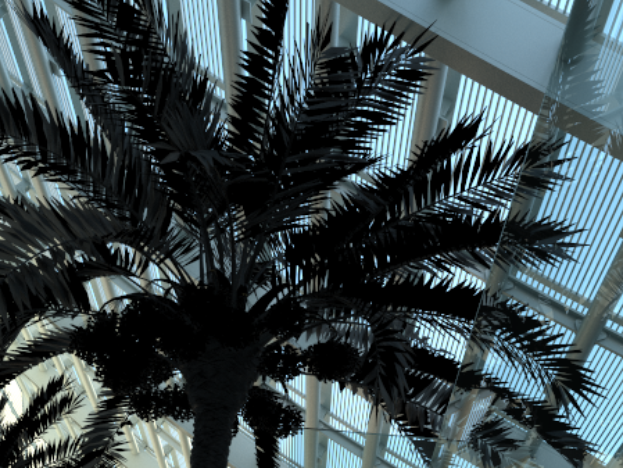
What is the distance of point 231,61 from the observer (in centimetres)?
1112

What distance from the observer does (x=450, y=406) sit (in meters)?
3.81

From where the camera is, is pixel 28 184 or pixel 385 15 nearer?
pixel 385 15

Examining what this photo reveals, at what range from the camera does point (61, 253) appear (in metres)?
6.62

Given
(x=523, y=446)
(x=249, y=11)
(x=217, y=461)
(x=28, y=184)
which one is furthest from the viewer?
(x=28, y=184)

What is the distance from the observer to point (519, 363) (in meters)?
2.44

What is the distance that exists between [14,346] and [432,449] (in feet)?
80.3

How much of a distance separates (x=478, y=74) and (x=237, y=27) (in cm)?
281

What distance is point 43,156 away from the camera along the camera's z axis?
7316 millimetres

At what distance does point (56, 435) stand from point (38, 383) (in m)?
6.25

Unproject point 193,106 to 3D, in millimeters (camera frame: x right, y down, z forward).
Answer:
(-658, -680, 7165)

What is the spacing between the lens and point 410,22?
869 cm

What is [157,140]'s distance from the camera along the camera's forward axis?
7.25 metres

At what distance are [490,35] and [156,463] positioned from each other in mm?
19100

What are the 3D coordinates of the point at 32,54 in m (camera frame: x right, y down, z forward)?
(-3.00, -1.84, 13.95)

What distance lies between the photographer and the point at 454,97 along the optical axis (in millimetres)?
10196

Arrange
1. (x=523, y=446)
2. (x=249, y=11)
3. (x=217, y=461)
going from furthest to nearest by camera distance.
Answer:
(x=249, y=11)
(x=217, y=461)
(x=523, y=446)

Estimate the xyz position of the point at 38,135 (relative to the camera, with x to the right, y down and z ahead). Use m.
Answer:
(-1.54, -0.52, 7.17)

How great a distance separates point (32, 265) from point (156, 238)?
35.5 inches

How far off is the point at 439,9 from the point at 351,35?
1.82m

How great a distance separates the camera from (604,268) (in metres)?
1.74

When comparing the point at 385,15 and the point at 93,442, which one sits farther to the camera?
the point at 93,442

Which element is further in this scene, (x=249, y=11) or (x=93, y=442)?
(x=249, y=11)
